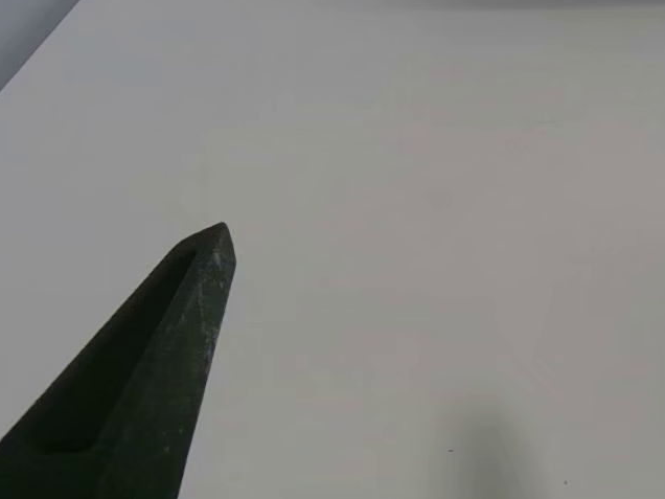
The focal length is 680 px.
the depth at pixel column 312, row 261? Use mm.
roughly 254 millimetres
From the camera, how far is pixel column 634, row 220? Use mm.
roughly 250 millimetres
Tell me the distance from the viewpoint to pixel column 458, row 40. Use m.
roughly 0.368 metres
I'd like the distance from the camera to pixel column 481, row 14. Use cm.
roughly 38.8 centimetres
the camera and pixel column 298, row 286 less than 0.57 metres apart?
yes
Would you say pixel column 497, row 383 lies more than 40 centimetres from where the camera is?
no
